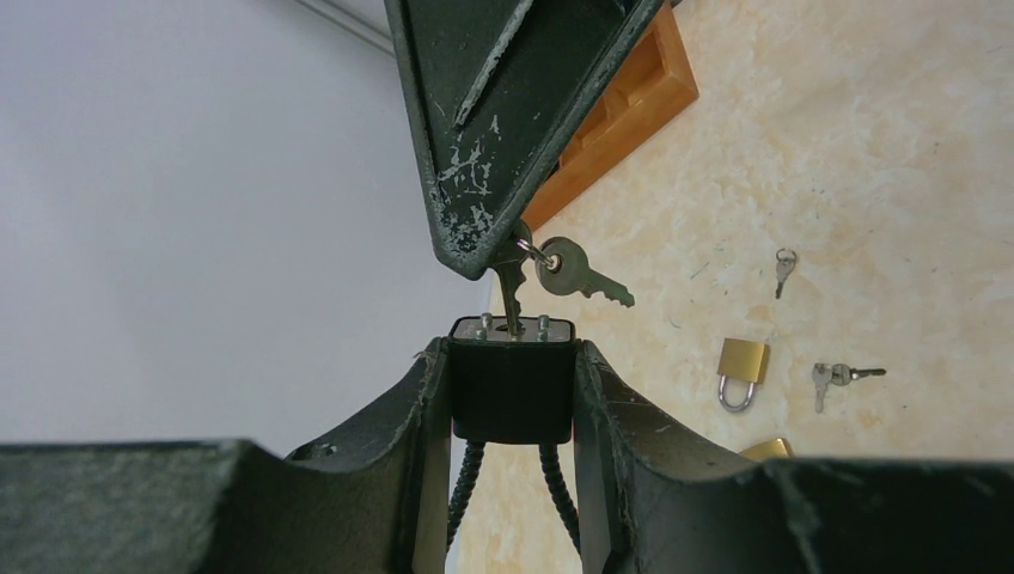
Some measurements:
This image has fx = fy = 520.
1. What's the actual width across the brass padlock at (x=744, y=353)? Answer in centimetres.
3.4
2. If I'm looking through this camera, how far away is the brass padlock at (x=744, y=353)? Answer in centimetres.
40.7
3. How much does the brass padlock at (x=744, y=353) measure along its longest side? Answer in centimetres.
5.7
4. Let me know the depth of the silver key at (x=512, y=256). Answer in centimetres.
12.9
